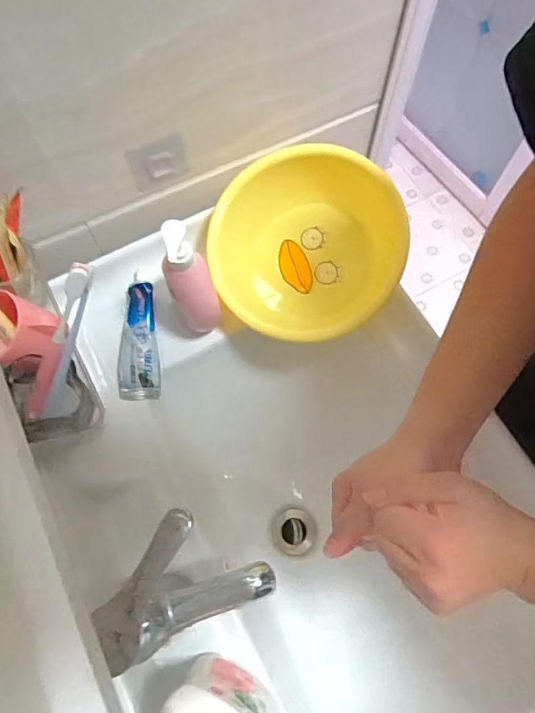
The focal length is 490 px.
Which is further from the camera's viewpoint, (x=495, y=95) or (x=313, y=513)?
(x=495, y=95)

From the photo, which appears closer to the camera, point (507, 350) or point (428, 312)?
point (507, 350)

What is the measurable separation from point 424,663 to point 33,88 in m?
0.662

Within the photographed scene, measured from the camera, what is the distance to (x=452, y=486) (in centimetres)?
35.6

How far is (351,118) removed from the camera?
26.16 inches

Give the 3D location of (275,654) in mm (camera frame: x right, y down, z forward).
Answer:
(9, 310, 506)

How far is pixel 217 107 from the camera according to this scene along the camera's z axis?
54.9 centimetres

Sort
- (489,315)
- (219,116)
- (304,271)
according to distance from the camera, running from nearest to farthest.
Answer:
1. (489,315)
2. (219,116)
3. (304,271)

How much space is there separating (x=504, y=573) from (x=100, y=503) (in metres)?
0.385

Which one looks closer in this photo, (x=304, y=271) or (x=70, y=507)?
(x=70, y=507)

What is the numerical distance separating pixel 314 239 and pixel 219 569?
40.9 centimetres

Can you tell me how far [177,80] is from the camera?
1.609ft

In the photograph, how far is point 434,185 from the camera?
65.41 inches

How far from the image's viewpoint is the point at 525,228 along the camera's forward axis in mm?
381

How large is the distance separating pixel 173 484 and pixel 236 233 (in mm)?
314

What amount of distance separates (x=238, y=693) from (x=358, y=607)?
0.607ft

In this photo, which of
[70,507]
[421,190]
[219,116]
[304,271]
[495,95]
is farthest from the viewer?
[421,190]

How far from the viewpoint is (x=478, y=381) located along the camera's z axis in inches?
16.28

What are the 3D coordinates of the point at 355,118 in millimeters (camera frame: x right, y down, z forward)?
(120, -326, 667)

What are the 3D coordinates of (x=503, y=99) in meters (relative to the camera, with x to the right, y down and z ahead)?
(0.661, -0.720, 1.366)

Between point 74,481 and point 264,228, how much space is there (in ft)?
1.205

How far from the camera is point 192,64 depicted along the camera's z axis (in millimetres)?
490

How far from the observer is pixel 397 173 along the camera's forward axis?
1.617 m
